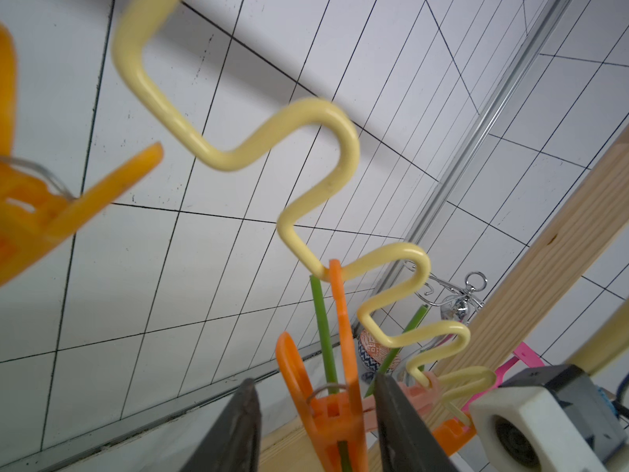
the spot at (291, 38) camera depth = 25.0 centimeters
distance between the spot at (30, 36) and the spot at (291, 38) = 18.7 centimeters
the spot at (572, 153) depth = 51.8 centimeters
